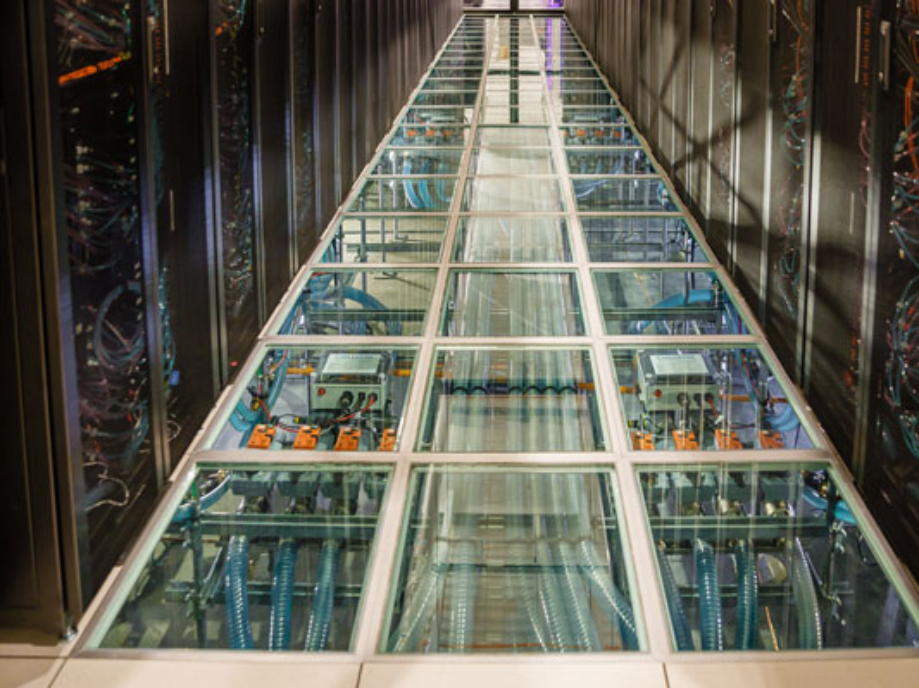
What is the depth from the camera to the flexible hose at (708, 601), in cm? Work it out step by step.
Edges: (704, 540), (713, 650)
True size across the view ≈ 37.2 cm
Size in the image = √((713 − 704)² + (650 − 540)²) = 110 px
Focal length ≈ 930 px
Distance = focal length × true size ÷ size in the image = 930 × 37.2 ÷ 110 = 314.5 cm
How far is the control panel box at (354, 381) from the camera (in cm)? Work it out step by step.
Edges: (310, 382), (388, 382)
True size across the view ≈ 37.4 cm
Size in the image = 388 − 310 = 78 px
Distance = focal length × true size ÷ size in the image = 930 × 37.4 ÷ 78 = 445.9 cm
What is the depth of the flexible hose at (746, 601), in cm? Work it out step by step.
Edges: (747, 540), (746, 649)
True size across the view ≈ 37.5 cm
Size in the image = √((747 − 746)² + (649 − 540)²) = 109 px
Distance = focal length × true size ÷ size in the image = 930 × 37.5 ÷ 109 = 320.0 cm
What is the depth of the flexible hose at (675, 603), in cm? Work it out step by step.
Edges: (661, 542), (686, 650)
True size across the view ≈ 35.7 cm
Size in the image = √((686 − 661)² + (650 − 542)²) = 111 px
Distance = focal length × true size ÷ size in the image = 930 × 35.7 ÷ 111 = 299.1 cm
